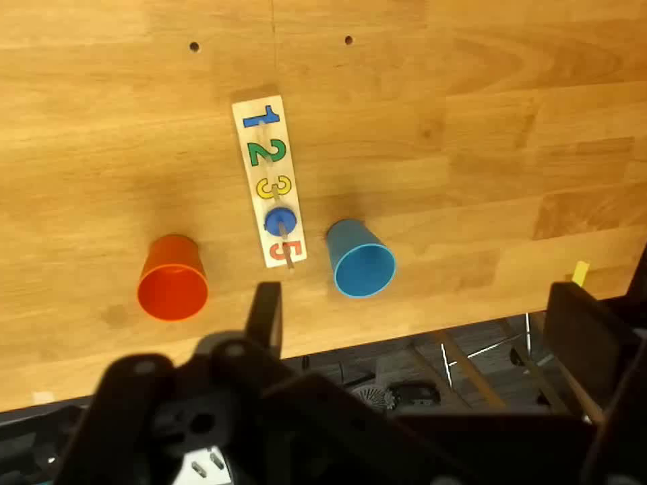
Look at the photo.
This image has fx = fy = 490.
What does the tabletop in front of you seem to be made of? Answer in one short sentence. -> It seems to be made of wood.
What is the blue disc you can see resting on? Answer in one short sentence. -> The blue disc is on the wooden board with painted numbers.
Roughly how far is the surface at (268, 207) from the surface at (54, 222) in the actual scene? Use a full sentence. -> Going straight from the surface at (268, 207) to the surface at (54, 222) covers 23.7 cm.
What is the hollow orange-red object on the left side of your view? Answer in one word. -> Cup
